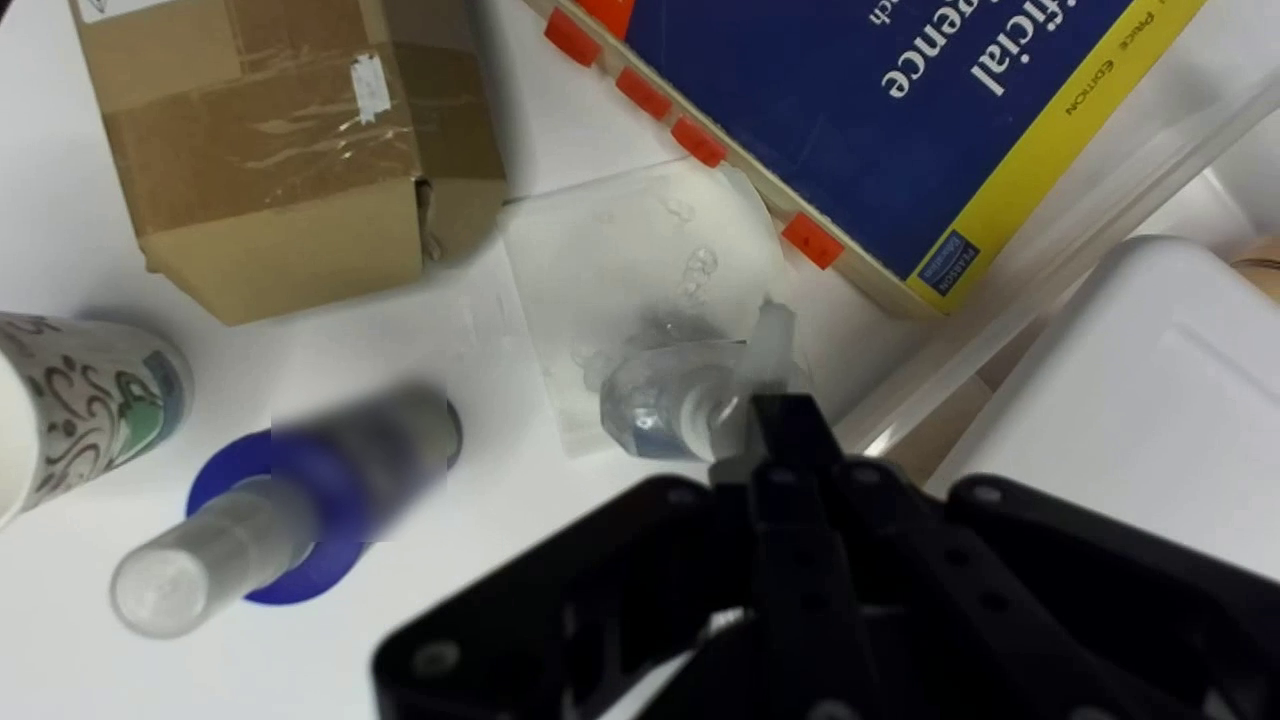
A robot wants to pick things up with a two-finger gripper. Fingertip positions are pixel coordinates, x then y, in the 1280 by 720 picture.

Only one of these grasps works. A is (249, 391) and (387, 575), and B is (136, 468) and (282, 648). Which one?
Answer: B

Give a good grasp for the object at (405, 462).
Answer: [[182, 464], [303, 608]]

